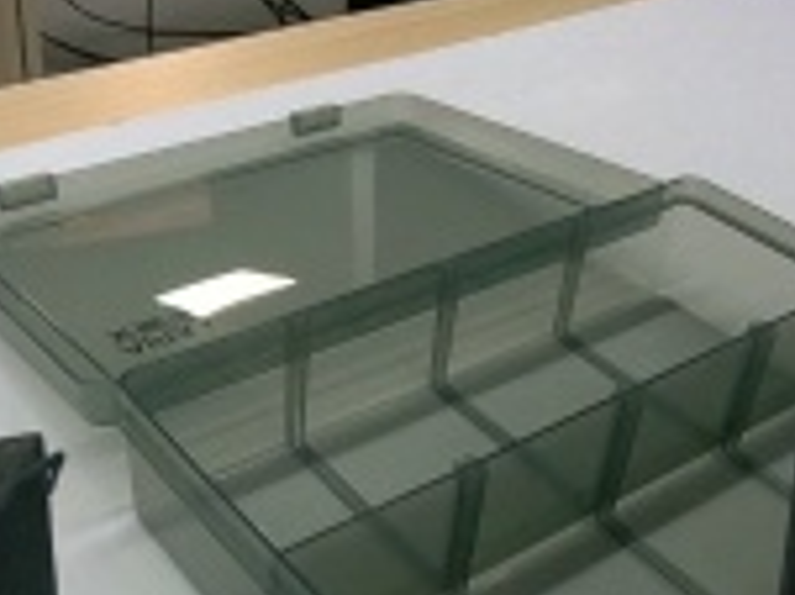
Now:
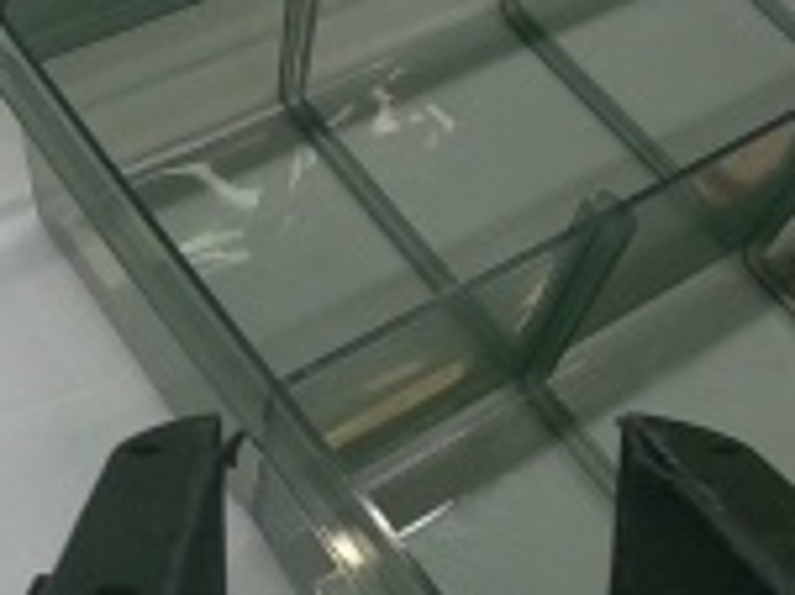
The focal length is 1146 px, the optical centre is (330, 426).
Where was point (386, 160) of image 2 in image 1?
[355, 471]
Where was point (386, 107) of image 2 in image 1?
[357, 444]
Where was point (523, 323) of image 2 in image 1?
[436, 542]
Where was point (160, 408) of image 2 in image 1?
out of view
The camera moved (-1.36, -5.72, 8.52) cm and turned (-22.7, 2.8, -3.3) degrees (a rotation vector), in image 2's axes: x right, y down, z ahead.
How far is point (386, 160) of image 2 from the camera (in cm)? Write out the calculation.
Match in image 1: (355, 471)
Lens distortion: small
With the camera's turn undone = (355, 471) rotated by (22.7, -2.8, 3.3) degrees = (309, -1)
Disparity in y = -1 − 160 = -161 px
Pixels from centre = -1 − 426 = -427 px
Depth = (focal length × move down − pixels from centre × move ahead) / disparity = (1146 × (-5.72) − (-427) × 8.52) / (-161) = (-6555.12 − (-3638.04)) / (-161) = -2917.08 / (-161) = 18.1 cm
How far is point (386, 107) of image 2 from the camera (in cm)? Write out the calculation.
Match in image 1: (357, 444)
Lens distortion: small
With the camera's turn undone = (357, 444) rotated by (22.7, -2.8, 3.3) degrees = (313, -32)
Disparity in y = -32 − 107 = -139 px
Pixels from centre = -32 − 426 = -458 px
Depth = (focal length × move down − pixels from centre × move ahead) / disparity = (1146 × (-5.72) − (-458) × 8.52) / (-139) = (-6555.12 − (-3902.16)) / (-139) = -2652.96 / (-139) = 19.1 cm
